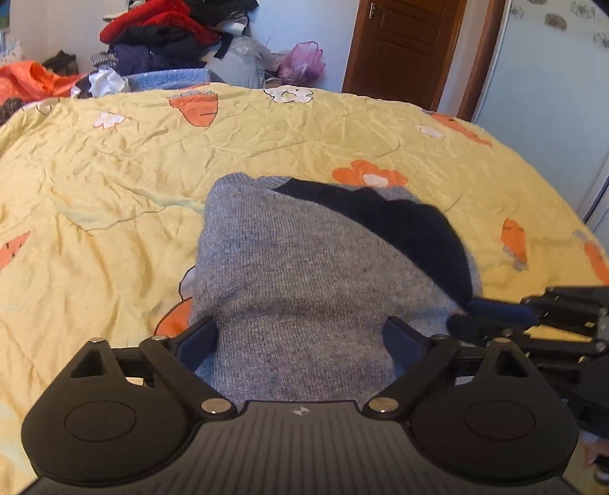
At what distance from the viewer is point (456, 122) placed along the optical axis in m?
0.597

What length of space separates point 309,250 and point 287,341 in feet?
0.196

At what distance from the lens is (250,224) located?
0.588 ft

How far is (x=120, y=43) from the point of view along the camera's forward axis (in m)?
0.976

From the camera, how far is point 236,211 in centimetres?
18.9

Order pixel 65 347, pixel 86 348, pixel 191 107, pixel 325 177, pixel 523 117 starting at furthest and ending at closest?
pixel 523 117
pixel 191 107
pixel 325 177
pixel 65 347
pixel 86 348

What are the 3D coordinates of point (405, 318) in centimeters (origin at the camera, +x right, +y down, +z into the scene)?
(6.0, 3.7, 15.2)

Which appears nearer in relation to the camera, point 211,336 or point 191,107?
point 211,336

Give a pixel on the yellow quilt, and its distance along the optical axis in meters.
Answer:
(114, 183), 0.258 meters

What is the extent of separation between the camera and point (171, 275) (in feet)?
0.635

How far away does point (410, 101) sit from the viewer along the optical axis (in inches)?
81.90

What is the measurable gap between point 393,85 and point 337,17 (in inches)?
29.05

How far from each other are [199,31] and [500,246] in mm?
1677

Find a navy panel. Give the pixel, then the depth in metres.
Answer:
(400, 229), 0.202 metres

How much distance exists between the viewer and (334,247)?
6.88 inches

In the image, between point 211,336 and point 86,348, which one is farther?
point 211,336

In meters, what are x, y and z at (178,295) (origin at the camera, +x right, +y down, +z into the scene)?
(-0.083, 0.028, 0.182)

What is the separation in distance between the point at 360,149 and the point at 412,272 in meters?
0.264

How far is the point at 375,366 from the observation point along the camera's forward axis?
0.421 feet
